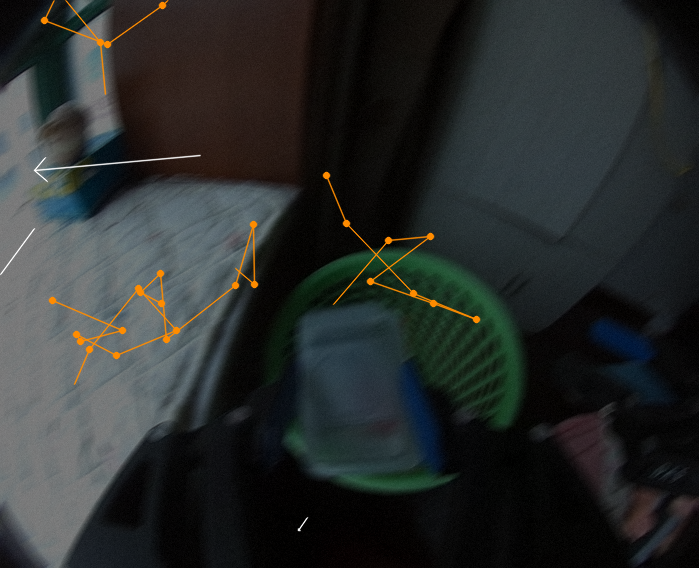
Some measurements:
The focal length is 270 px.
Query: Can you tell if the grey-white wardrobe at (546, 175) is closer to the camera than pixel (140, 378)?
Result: nope
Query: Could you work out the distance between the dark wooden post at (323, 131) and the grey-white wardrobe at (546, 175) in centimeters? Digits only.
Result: 45.1
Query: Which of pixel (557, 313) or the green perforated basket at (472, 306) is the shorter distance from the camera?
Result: green perforated basket at (472, 306)
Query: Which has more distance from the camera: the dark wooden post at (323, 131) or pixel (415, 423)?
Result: dark wooden post at (323, 131)
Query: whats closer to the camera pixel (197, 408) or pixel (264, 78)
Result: pixel (197, 408)
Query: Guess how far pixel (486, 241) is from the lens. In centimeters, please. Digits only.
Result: 58.9
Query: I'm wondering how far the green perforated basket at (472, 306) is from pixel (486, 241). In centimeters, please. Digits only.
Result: 36.6
